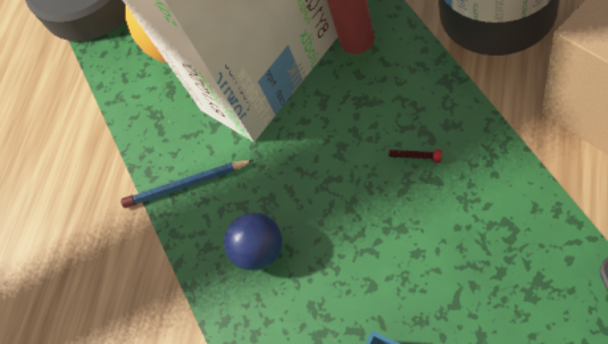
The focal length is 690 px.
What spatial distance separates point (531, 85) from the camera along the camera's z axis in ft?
1.591

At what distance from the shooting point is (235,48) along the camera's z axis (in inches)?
17.40

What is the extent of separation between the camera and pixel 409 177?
476 mm

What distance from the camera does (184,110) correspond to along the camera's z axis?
1.787 feet

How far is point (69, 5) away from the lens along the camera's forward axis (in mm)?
574

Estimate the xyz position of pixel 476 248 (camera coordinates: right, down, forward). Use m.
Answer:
(0.112, 0.049, 0.444)

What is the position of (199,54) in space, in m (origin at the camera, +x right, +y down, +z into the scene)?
(-0.063, -0.071, 0.417)

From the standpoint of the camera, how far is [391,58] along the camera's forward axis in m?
0.521

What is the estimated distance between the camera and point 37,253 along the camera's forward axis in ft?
1.703

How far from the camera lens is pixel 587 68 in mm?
393

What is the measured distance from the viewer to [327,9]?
0.509 m

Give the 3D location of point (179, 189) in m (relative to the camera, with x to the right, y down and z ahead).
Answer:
(-0.092, 0.013, 0.514)
